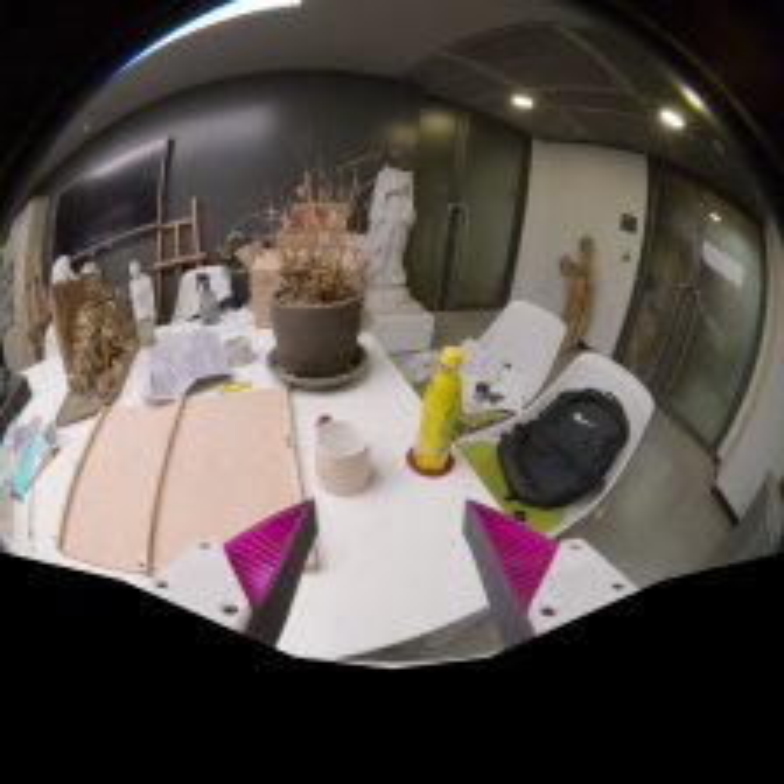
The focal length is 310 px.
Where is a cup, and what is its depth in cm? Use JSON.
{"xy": [344, 467], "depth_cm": 44.5}
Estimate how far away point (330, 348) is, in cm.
69.5
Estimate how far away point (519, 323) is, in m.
1.373
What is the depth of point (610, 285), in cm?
256.7
